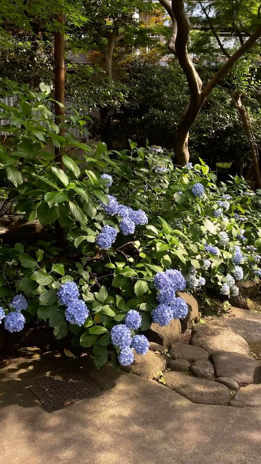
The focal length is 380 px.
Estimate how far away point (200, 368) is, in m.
2.809
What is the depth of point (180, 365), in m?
2.883
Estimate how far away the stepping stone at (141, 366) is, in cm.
277.1
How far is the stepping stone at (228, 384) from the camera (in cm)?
266.4
